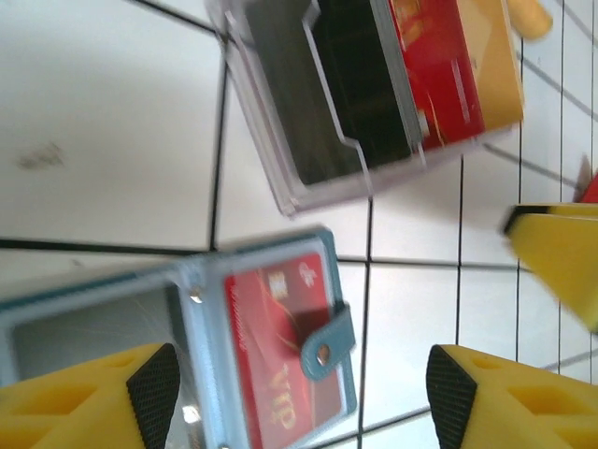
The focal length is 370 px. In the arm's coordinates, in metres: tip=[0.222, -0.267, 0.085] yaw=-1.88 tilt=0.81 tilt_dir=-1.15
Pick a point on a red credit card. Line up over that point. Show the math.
Red credit card: pixel (280, 360)
Going straight down, the gripper lands at: (194, 316)
Error right in the image ≈ 0.040 m
Error up in the image ≈ -0.025 m
Image right, in the arm's axes = (cos(yaw), sin(yaw)) = (cos(-1.88), sin(-1.88)) = (-0.304, -0.953)
Image up, in the arm's axes = (-sin(yaw), cos(yaw)) = (0.953, -0.304)
Move = error right * image right + error up * image up = 0.040 * (-0.304, -0.953) + (-0.025) * (0.953, -0.304) = (-0.036, -0.031) m
New position = tip + move = (0.222, -0.267) + (-0.036, -0.031) = (0.186, -0.298) m
Distance to move = sqrt((-0.036)^2 + (-0.031)^2) = 0.048 m
Lined up to begin with (within 0.02 m)? 0.048 >= 0.02, so no
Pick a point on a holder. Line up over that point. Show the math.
Holder: pixel (201, 365)
Going straight down, the gripper lands at: (194, 316)
Error right in the image ≈ 0.003 m
Error up in the image ≈ -0.020 m
Image right, in the arm's axes = (cos(yaw), sin(yaw)) = (cos(-1.88), sin(-1.88)) = (-0.304, -0.953)
Image up, in the arm's axes = (-sin(yaw), cos(yaw)) = (0.953, -0.304)
Move = error right * image right + error up * image up = 0.003 * (-0.304, -0.953) + (-0.020) * (0.953, -0.304) = (-0.020, 0.003) m
New position = tip + move = (0.222, -0.267) + (-0.020, 0.003) = (0.202, -0.264) m
Distance to move = sqrt((-0.020)^2 + 0.003^2) = 0.02022 m
Lined up to begin with (within 0.02 m)? 0.02022 >= 0.02, so no
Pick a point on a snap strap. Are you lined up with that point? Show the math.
Snap strap: pixel (327, 342)
Going straight down, the gripper lands at: (194, 316)
Error right in the image ≈ 0.060 m
Error up in the image ≈ -0.018 m
Image right, in the arm's axes = (cos(yaw), sin(yaw)) = (cos(-1.88), sin(-1.88)) = (-0.304, -0.953)
Image up, in the arm's axes = (-sin(yaw), cos(yaw)) = (0.953, -0.304)
Move = error right * image right + error up * image up = 0.060 * (-0.304, -0.953) + (-0.018) * (0.953, -0.304) = (-0.035, -0.052) m
New position = tip + move = (0.222, -0.267) + (-0.035, -0.052) = (0.187, -0.319) m
Distance to move = sqrt((-0.035)^2 + (-0.052)^2) = 0.063 m
Lined up (within 0.02 m)? 0.063 >= 0.02, so no
